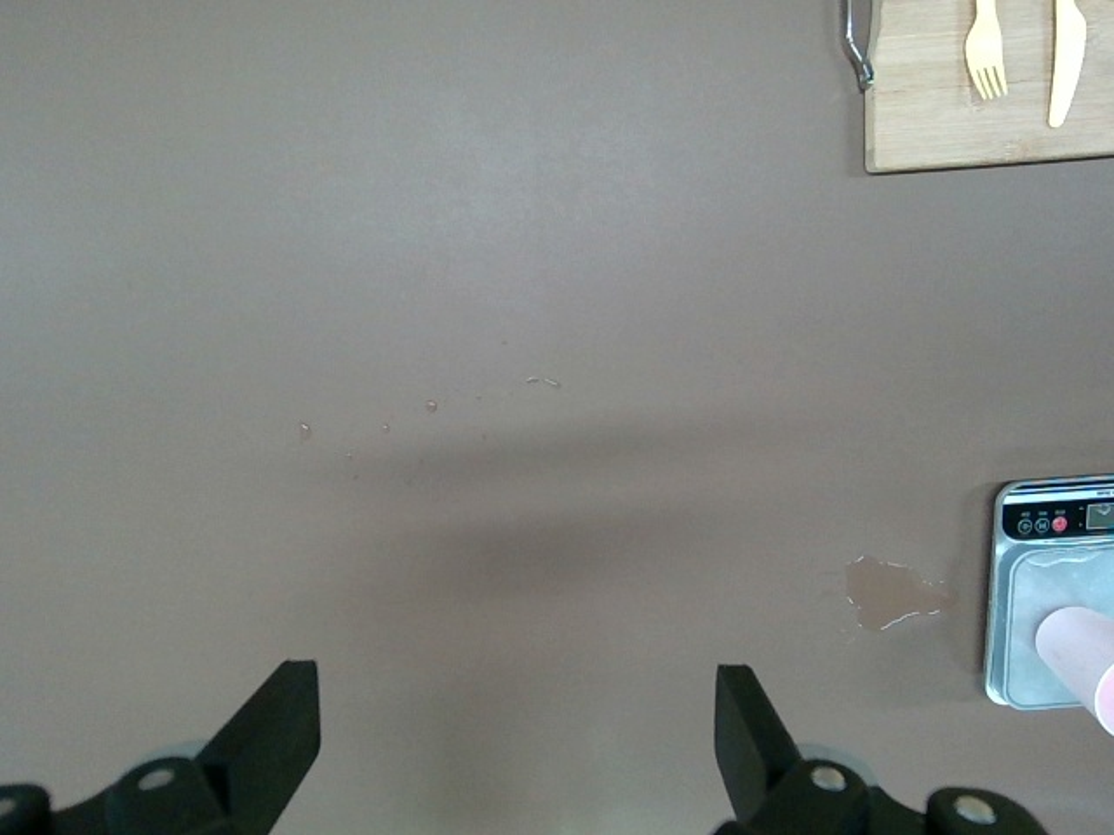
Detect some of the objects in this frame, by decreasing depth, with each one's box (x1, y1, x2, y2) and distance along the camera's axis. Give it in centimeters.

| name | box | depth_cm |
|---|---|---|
| silver digital scale | [985, 475, 1114, 710] | 55.2 |
| wooden tray | [865, 0, 1114, 172] | 50.3 |
| wooden knife | [1048, 0, 1086, 127] | 50.3 |
| wooden fork | [964, 0, 1008, 99] | 49.2 |

